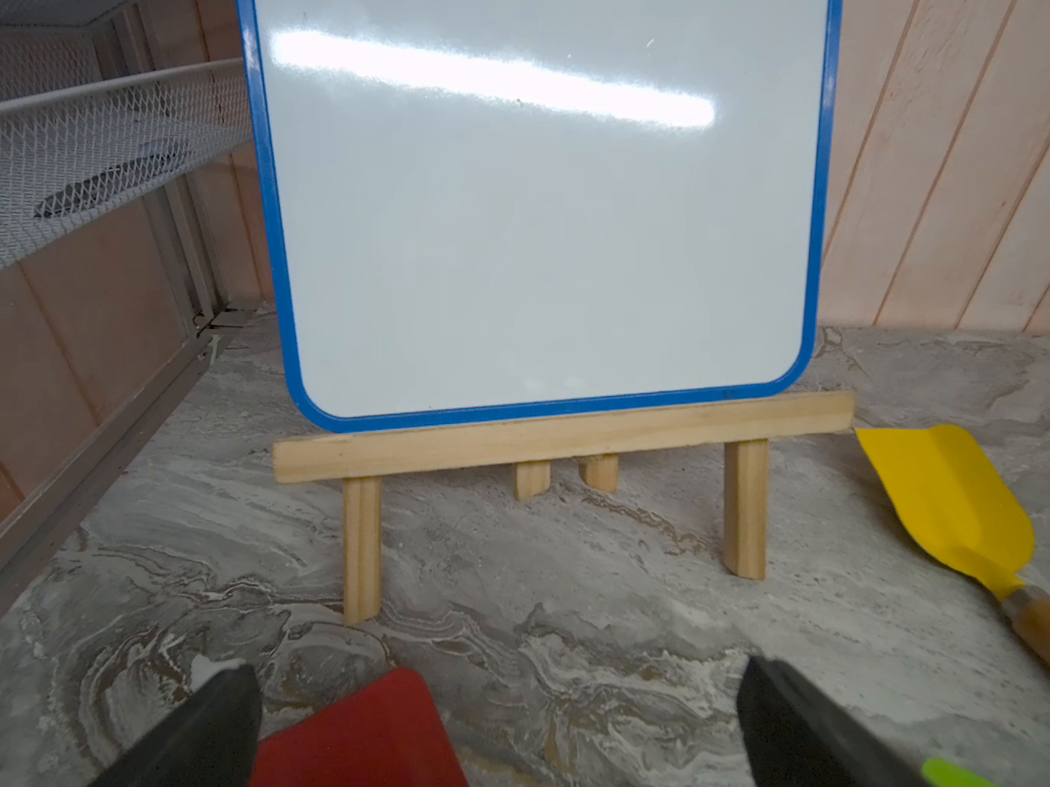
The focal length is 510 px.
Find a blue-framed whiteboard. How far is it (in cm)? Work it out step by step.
Position in the image: (542, 159)
Edges: (261, 176), (826, 176)
Span in the image = 826 - 261 = 565 px
True span: about 19.0 cm
Distance from the camera = focal length * true span / span in the image = 510 * 19.0 / 565 = 17.2 cm
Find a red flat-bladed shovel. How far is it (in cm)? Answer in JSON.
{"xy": [361, 763], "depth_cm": 17.6}
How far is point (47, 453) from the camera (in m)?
0.311
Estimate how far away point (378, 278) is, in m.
0.165
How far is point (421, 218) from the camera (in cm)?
16.4
